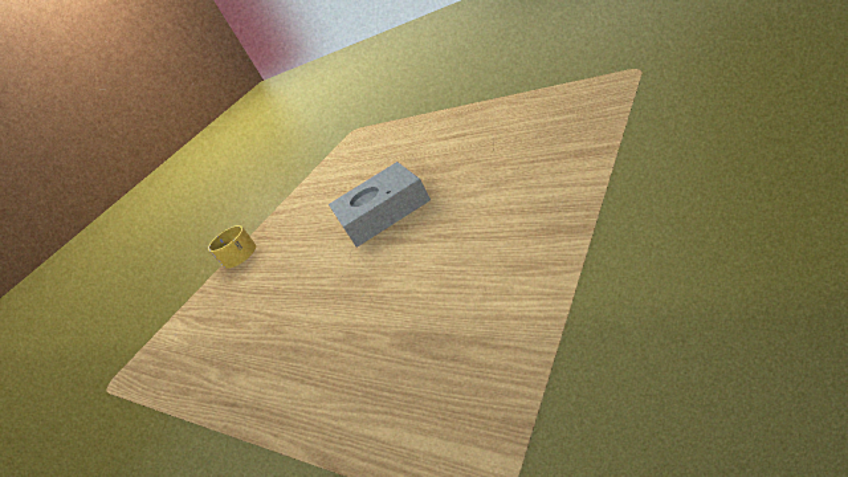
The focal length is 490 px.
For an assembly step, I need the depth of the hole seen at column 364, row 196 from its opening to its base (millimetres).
roughly 5 millimetres

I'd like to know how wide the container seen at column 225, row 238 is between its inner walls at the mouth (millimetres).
roughly 33 millimetres

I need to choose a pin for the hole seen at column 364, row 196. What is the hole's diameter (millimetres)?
roughly 27 millimetres

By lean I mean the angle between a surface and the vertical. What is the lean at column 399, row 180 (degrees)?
roughly 90 deg

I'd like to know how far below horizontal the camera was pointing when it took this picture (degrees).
roughly 32 deg

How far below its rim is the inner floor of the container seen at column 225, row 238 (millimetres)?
roughly 20 millimetres

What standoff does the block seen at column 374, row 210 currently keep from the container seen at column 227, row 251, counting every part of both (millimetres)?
roughly 94 millimetres

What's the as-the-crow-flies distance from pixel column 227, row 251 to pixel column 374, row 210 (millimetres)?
roughly 157 millimetres

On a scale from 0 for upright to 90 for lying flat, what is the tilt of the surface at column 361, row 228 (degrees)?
roughly 0 deg

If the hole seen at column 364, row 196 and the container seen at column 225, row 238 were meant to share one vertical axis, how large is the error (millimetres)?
roughly 151 millimetres

